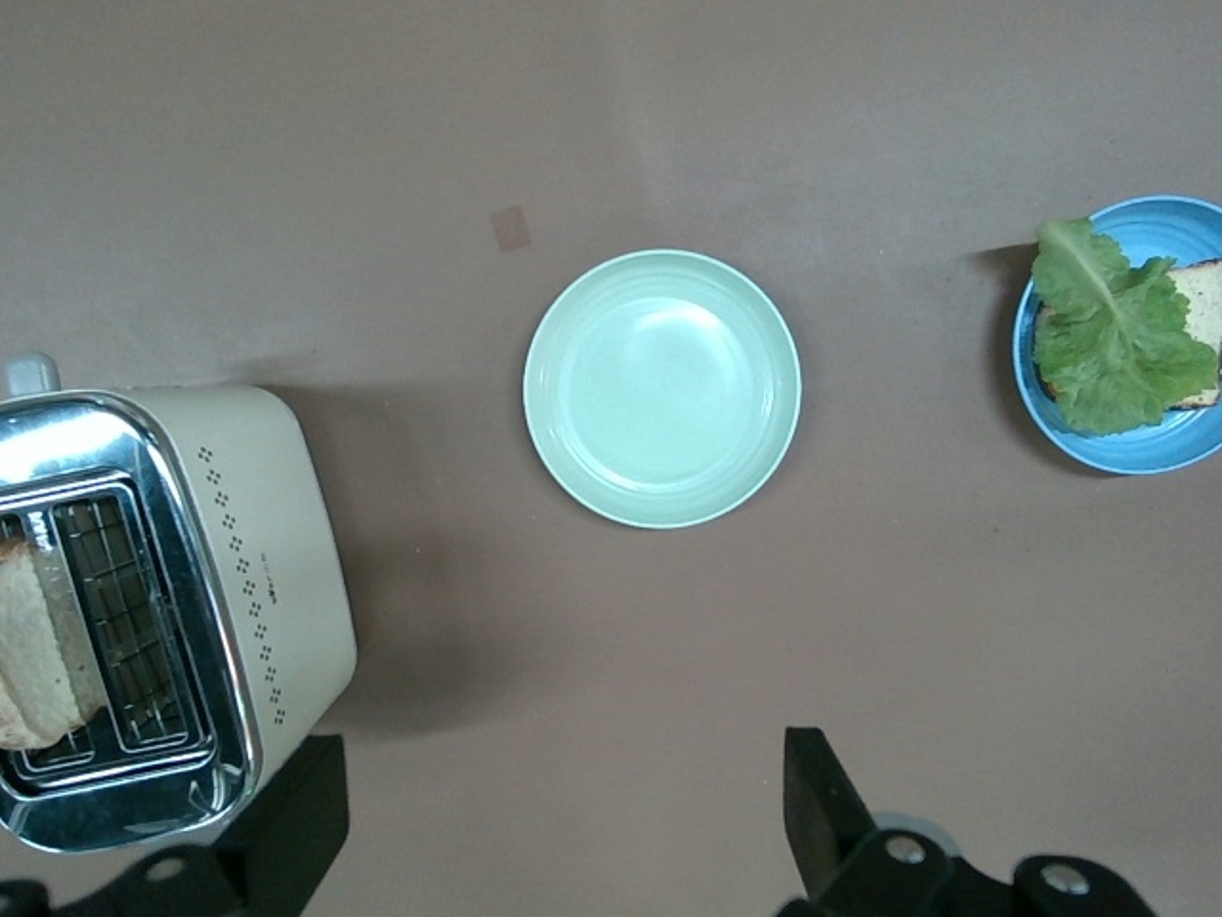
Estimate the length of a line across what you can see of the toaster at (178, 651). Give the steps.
Actual span ≈ 24.7 cm
Endpoints: (178, 388), (178, 831)
Span in pixels = 831 - 388 = 443 px
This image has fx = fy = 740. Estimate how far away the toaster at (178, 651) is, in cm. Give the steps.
Distance from the camera = focal length × actual span / span in pixels = 740 × 24.7 / 443 = 41.3 cm
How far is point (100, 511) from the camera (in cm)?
40.5
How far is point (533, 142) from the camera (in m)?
0.53
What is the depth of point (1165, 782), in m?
0.59
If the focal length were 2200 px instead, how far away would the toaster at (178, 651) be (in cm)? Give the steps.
Distance from the camera = focal length × actual span / span in pixels = 2200 × 24.7 / 443 = 122.7 cm
